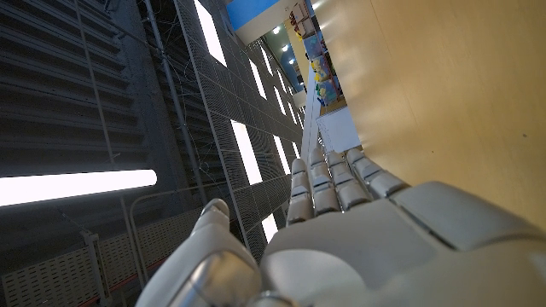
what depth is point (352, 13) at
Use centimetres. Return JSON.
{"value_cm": 54.3}

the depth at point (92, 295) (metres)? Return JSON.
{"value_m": 1.330}

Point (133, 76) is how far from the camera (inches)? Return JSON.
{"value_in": 125.1}

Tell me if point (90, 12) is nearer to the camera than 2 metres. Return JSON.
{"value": false}

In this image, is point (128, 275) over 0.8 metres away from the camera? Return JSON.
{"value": true}

